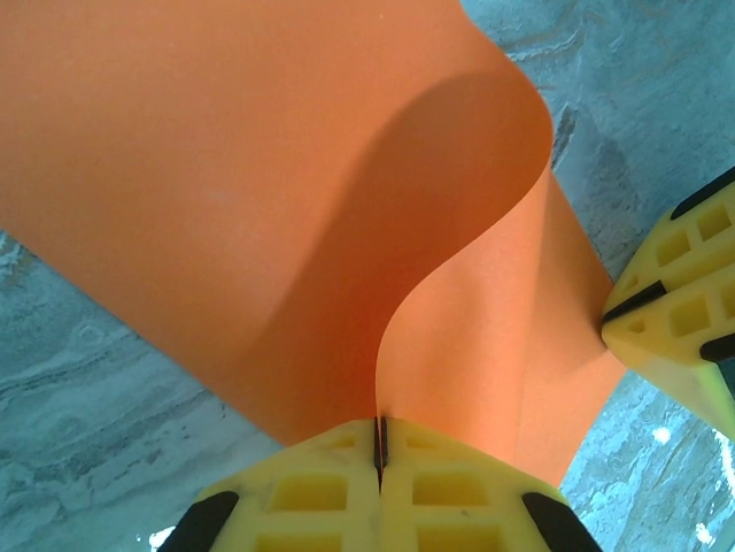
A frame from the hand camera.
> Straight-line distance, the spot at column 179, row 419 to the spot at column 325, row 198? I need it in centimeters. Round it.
Approx. 5 centimetres
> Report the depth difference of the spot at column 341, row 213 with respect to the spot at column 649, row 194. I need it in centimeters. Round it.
Approx. -5 centimetres
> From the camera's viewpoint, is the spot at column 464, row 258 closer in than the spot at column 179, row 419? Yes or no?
No
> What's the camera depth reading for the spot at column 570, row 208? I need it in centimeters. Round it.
Approx. 12 centimetres
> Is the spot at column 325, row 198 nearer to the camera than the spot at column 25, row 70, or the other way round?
The spot at column 25, row 70
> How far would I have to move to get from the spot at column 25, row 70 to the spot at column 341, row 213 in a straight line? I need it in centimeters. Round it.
Approx. 6 centimetres
